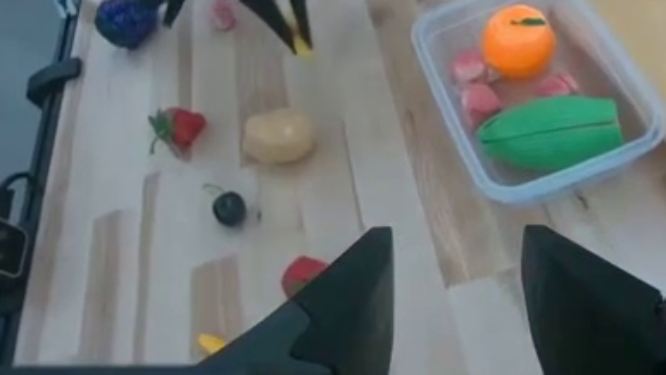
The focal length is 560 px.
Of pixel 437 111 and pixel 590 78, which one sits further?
pixel 437 111

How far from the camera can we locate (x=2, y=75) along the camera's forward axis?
228.0 cm

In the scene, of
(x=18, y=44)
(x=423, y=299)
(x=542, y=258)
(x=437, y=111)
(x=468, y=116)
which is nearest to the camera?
(x=542, y=258)

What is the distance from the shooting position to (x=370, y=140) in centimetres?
43.6

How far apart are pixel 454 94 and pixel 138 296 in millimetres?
277

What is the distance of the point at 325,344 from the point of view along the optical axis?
6.4 cm

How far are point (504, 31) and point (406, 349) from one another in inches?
8.85

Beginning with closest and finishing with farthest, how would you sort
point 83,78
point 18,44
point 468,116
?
point 468,116, point 83,78, point 18,44

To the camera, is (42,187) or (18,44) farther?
(18,44)

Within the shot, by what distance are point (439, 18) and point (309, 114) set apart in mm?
134

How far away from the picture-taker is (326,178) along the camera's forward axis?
43.2 centimetres

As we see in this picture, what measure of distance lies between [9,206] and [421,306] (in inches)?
14.16

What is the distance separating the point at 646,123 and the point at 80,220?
1.447 ft

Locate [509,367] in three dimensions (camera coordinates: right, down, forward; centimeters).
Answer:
(10.3, 10.4, 32.0)

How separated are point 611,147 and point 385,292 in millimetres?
291

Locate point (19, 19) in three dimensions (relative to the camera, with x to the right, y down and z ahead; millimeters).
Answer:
(-1290, -700, 2461)

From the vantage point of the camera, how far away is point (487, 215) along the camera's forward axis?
14.57 inches

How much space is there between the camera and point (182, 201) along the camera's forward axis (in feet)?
1.540

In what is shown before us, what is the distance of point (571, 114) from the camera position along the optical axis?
0.331 metres

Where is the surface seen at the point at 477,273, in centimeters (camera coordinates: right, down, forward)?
(9.2, 5.5, 35.4)

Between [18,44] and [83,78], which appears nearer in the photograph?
[83,78]

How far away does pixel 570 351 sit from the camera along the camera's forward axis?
0.080 metres

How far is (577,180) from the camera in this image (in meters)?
0.309
